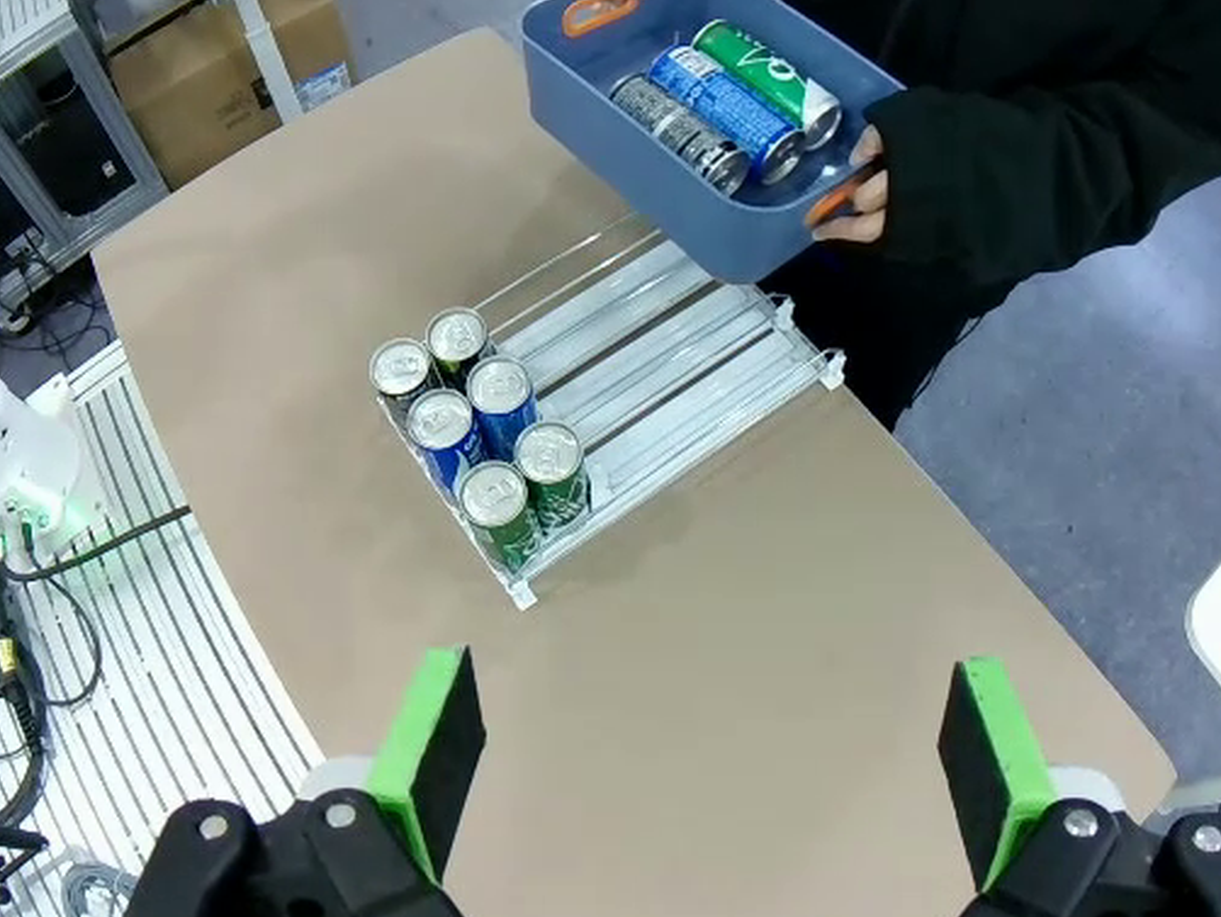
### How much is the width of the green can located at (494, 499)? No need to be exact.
0.05 m

